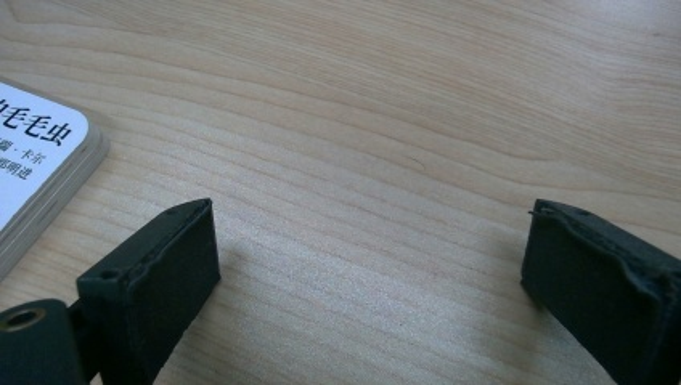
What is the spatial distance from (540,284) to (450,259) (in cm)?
2.4

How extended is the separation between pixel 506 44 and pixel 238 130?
0.11 m

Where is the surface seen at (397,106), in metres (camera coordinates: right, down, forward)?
(0.021, -0.032, 0.127)

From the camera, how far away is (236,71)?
0.444ft

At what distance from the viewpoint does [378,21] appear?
0.486ft

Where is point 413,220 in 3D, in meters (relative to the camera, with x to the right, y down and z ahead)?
(0.023, 0.008, 0.106)

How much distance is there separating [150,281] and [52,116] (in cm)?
8.7

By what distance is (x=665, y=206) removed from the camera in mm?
108

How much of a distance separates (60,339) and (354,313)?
64mm

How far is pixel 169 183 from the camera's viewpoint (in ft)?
0.37

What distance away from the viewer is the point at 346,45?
0.14m

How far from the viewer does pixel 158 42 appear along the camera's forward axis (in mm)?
143

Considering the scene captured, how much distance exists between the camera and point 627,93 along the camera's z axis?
0.424 feet

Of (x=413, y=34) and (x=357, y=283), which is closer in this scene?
(x=357, y=283)

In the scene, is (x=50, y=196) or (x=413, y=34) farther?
(x=413, y=34)

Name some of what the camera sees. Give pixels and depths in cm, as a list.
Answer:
- caterpillar book [40, 161]: 10.3 cm

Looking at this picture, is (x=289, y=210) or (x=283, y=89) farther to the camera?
(x=283, y=89)

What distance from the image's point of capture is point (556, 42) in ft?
0.47
